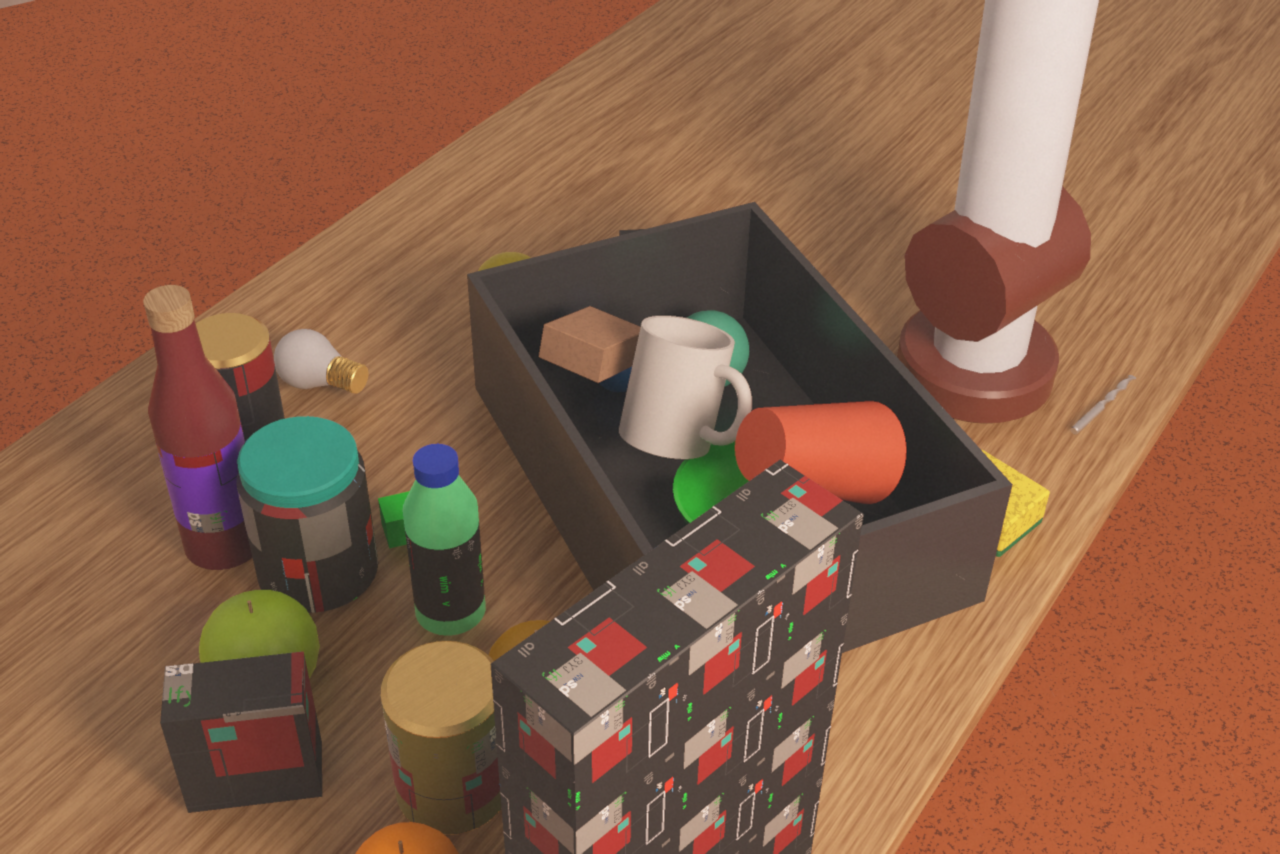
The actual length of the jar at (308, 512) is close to 14 centimeters.
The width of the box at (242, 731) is 9 centimeters.
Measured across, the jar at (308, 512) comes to 9 centimeters.
